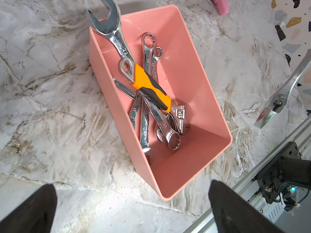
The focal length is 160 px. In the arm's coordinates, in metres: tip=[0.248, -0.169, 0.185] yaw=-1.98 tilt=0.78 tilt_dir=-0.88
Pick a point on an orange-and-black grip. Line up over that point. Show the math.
Orange-and-black grip: pixel (150, 86)
Where the gripper would land: (88, 158)
Offset right in the image ≈ 0.067 m
Offset up in the image ≈ 0.092 m
Image right, in the arm's axes = (cos(yaw), sin(yaw)) = (cos(-1.98), sin(-1.98)) = (-0.398, -0.917)
Image up, in the arm's axes = (-sin(yaw), cos(yaw)) = (0.917, -0.398)
Move = offset right * image right + offset up * image up = 0.067 * (-0.398, -0.917) + 0.092 * (0.917, -0.398) = (0.058, -0.098) m
Goal = tip + move = (0.248, -0.169) + (0.058, -0.098) = (0.306, -0.267) m
Distance to move = sqrt(0.058^2 + (-0.098)^2) = 0.114 m
Lined up before moving (within 0.02 m)? 0.114 >= 0.02, so no
